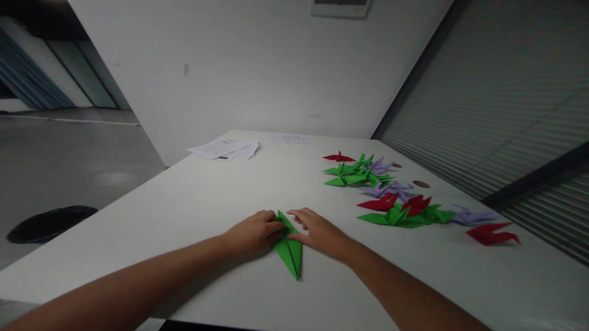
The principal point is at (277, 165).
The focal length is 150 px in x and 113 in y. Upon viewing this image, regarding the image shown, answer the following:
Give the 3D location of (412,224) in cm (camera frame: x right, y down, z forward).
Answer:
(37.3, 21.6, 40.2)

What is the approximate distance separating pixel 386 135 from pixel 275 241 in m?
1.187

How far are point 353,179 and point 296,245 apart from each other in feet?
1.180

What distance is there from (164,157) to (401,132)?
1950 millimetres

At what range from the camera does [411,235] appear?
0.362 m

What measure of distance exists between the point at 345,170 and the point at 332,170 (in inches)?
2.17

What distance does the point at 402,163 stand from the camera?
0.803 metres

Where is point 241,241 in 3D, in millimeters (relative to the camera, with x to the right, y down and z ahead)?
(-69, 193, 278)

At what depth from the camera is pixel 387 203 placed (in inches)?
16.99

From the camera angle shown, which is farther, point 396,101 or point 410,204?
point 396,101

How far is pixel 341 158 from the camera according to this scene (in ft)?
2.352

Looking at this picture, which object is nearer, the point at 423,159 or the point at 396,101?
the point at 423,159

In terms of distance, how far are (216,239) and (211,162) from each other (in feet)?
1.532

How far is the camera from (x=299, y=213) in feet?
1.114

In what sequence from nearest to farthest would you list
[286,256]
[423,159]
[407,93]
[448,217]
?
[286,256] < [448,217] < [423,159] < [407,93]

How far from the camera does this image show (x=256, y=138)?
3.074ft

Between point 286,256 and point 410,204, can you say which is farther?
point 410,204

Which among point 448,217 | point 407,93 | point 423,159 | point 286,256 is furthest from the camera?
point 407,93

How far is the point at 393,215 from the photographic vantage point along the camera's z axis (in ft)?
1.301

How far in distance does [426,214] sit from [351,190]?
0.677 ft

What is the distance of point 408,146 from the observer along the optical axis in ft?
2.827

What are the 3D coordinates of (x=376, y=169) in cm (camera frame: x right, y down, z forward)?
(45.2, 2.2, 66.2)

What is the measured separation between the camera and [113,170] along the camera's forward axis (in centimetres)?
135.9
